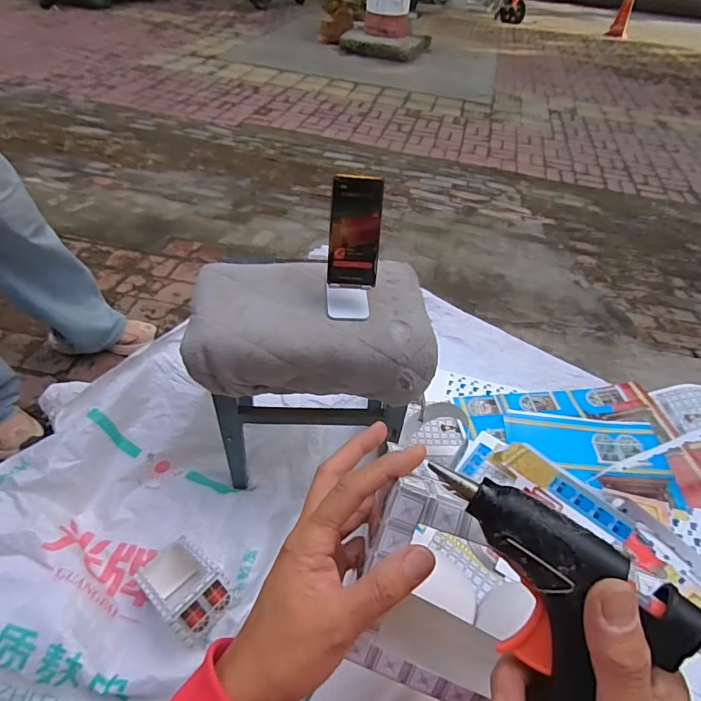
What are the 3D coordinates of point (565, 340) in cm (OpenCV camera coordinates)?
(61.4, -2.7, 137.0)

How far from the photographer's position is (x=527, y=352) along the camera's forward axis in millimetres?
1305

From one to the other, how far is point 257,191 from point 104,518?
140.8 centimetres

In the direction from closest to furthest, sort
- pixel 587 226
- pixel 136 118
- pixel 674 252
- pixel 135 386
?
pixel 135 386
pixel 674 252
pixel 587 226
pixel 136 118

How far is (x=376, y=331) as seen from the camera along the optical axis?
28.64 inches

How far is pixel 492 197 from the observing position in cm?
231.4

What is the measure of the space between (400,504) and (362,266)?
0.496 m

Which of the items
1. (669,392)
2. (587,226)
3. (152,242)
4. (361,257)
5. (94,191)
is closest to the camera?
(361,257)

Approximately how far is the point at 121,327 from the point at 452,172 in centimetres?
193.4

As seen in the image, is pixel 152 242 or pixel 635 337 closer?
pixel 635 337

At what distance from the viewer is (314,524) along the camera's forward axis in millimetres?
268

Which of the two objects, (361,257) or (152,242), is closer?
(361,257)

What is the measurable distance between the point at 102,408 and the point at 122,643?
417 mm

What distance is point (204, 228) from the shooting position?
1.643 metres

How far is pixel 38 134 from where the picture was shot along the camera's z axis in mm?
2095

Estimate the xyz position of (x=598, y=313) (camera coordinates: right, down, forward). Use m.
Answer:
(0.768, -0.116, 1.492)

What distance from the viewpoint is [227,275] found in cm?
76.8

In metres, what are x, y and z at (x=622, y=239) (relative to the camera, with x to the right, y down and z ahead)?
(1.163, -0.474, 2.053)

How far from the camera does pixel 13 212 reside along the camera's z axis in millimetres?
843

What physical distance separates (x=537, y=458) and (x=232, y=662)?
33.53 inches

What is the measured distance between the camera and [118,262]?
1.473 meters

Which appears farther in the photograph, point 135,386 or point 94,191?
point 94,191

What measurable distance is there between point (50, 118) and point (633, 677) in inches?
113.69
